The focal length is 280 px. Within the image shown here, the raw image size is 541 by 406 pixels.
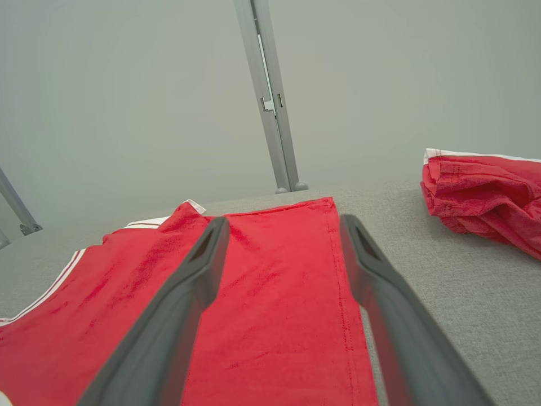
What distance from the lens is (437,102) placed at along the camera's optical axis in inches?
26.38

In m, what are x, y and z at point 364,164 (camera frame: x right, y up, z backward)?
(0.263, 0.107, -0.769)

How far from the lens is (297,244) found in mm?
343

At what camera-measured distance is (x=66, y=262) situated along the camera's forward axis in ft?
1.431

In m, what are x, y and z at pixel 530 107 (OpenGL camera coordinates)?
(0.639, 0.234, -0.647)

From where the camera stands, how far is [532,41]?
58.2cm

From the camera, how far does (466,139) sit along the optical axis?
27.66 inches

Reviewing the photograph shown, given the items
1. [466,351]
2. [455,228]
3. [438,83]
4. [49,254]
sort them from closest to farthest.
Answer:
[466,351] → [455,228] → [49,254] → [438,83]

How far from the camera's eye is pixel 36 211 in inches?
38.88

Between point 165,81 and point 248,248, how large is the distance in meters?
0.573

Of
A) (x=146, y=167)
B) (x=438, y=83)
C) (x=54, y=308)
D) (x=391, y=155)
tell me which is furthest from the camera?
(x=146, y=167)

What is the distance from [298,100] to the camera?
0.709m

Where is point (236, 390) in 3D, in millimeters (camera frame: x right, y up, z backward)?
(-26, -145, -212)

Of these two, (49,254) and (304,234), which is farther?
(49,254)

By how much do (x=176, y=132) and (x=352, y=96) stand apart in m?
0.480

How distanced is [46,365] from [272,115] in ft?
2.129

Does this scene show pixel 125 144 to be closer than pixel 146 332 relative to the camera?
No

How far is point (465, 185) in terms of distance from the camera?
10.53 inches

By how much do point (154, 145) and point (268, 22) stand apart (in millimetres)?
451

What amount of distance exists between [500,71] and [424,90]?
0.174 meters

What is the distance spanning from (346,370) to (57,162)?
1.024 meters

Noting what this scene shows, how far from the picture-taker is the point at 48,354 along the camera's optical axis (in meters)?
0.275

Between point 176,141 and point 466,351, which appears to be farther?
point 176,141
